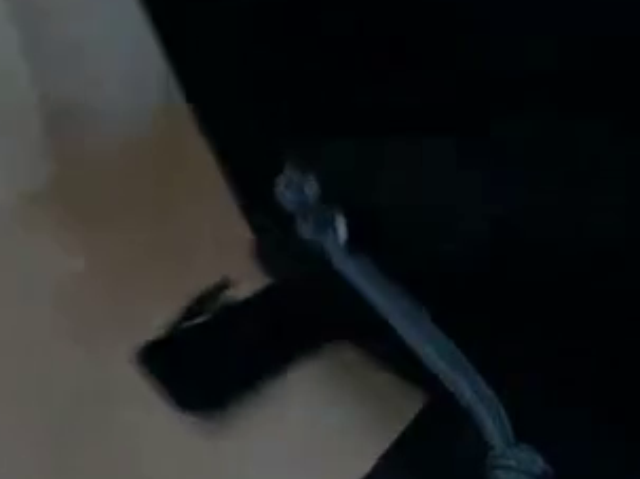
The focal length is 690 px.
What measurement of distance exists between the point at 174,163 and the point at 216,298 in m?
0.062

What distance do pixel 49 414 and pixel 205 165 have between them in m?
0.102

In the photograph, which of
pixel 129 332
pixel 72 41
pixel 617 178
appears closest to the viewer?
pixel 617 178

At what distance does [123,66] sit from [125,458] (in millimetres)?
166

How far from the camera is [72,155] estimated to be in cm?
28.4

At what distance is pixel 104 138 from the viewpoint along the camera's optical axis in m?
0.286

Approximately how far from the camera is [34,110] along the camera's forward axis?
0.300 m

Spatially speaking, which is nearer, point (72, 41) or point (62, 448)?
point (62, 448)

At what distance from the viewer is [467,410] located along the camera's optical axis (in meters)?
0.086

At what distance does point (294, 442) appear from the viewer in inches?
8.19

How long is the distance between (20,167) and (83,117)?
0.031m

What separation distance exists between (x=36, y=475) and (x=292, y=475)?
0.078 meters

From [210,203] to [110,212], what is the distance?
0.121 feet

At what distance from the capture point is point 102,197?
0.271 m

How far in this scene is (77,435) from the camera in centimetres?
22.2

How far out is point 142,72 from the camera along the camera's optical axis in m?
0.301

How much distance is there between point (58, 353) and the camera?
0.240m

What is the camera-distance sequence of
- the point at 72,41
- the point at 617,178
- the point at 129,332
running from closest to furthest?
the point at 617,178 → the point at 129,332 → the point at 72,41

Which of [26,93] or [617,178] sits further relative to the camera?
[26,93]

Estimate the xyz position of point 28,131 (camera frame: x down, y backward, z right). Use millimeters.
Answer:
(-42, -294, -113)

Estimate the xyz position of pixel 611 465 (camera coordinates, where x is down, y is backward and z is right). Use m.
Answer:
(0.024, -0.068, 0.031)

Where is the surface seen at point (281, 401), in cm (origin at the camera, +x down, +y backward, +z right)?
(5.1, -21.6, -1.1)

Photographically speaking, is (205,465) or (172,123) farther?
(172,123)
